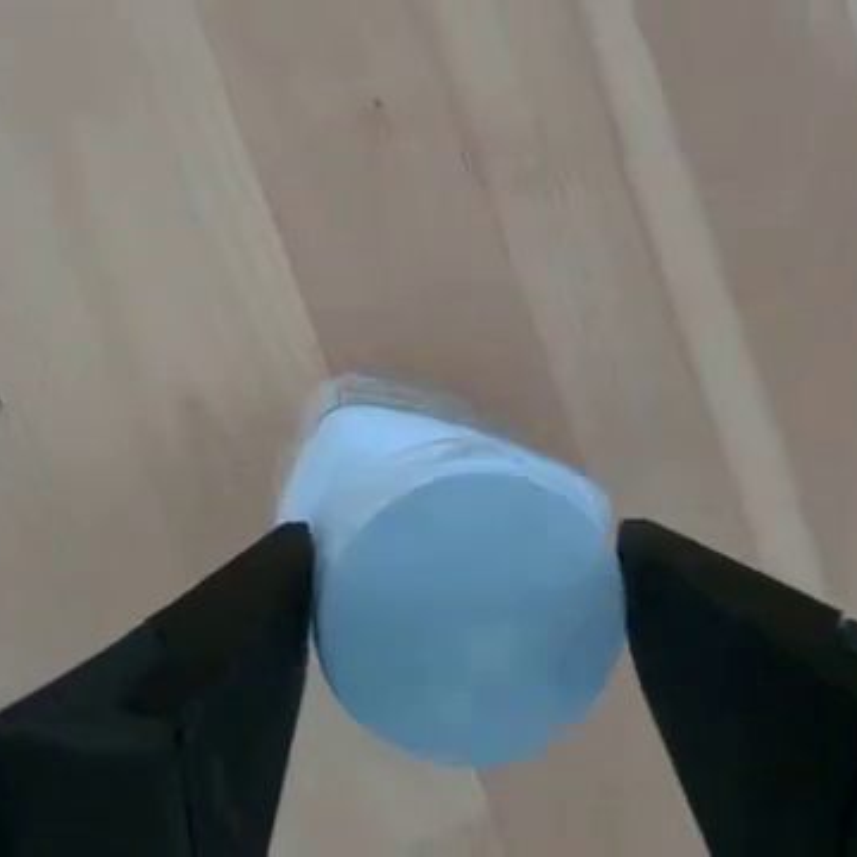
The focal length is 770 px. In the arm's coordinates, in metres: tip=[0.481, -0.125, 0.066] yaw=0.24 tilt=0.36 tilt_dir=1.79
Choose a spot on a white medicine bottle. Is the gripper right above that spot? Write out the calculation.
White medicine bottle: pixel (460, 608)
Spot straight below the gripper: (470, 554)
Gap right in the image: about -0.003 m
Gap up in the image: about -0.003 m
Image right, in the arm's axes = (cos(yaw), sin(yaw)) = (cos(0.24), sin(0.24)) = (0.971, 0.238)
Image up, in the arm's axes = (-sin(yaw), cos(yaw)) = (-0.238, 0.971)
Move = gap right * image right + gap up * image up = -0.003 * (0.971, 0.238) + (-0.003) * (-0.238, 0.971) = (-0.002, -0.004) m
Target = tip + move = (0.481, -0.125) + (-0.002, -0.004) = (0.479, -0.129) m
Distance to move = sqrt((-0.002)^2 + (-0.004)^2) = 0.004 m
Lined up (within 0.02 m)? 0.004 < 0.02, so yes
